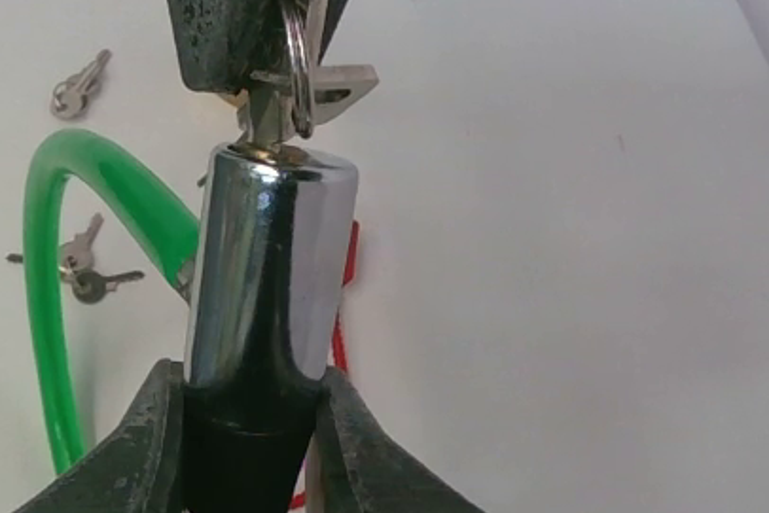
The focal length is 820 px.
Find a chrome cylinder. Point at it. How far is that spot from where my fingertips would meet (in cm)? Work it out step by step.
Where the fingertips would meet: pixel (255, 384), depth ~ 14.9 cm
Chrome cylinder: pixel (283, 192), depth ~ 10.9 cm
Forward = object depth - fingertip depth = 10.9 - 14.9 = -4.0 cm
Right of the fingertips ~ 0.4 cm
Down from the fingertips ~ -3.0 cm
Distance = sqrt(forward**2 + right**2 + down**2) = sqrt((-4.0)**2 + 0.4**2 + (-3.0)**2) = 5.0 cm
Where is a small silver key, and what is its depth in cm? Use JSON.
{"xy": [71, 93], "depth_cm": 38.4}
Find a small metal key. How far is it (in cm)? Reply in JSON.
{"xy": [93, 286], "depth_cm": 35.3}
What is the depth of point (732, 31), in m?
0.60
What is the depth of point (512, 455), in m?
0.39
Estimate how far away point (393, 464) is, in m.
0.10
